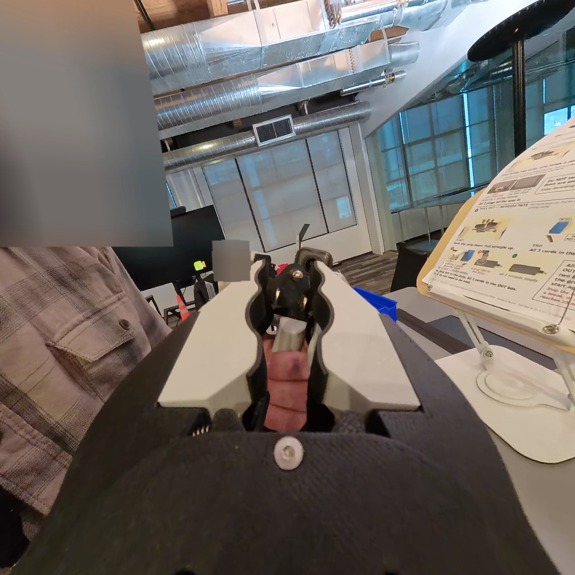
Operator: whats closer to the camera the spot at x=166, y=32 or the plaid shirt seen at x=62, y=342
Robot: the plaid shirt seen at x=62, y=342
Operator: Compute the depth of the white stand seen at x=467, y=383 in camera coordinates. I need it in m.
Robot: 0.437 metres
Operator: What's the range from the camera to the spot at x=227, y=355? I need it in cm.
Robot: 7.5 centimetres
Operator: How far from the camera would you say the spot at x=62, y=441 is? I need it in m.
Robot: 0.180 metres
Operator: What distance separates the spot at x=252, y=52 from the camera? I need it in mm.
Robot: 2204 millimetres
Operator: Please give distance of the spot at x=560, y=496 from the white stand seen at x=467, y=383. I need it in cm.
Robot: 18.0 centimetres
